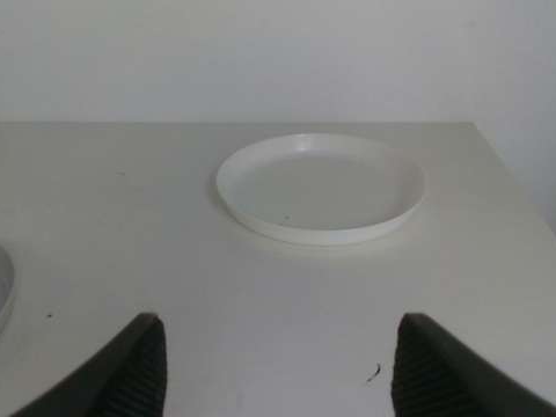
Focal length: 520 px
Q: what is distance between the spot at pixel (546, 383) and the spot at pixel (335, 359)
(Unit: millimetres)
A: 115 mm
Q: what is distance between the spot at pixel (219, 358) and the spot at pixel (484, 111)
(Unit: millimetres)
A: 457 mm
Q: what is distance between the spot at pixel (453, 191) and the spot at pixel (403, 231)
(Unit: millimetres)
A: 86 mm
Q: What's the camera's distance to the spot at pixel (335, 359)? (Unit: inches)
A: 12.2 in
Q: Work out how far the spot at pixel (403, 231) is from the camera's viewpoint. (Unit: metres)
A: 0.429 m
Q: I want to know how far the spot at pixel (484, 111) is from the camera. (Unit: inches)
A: 24.3 in
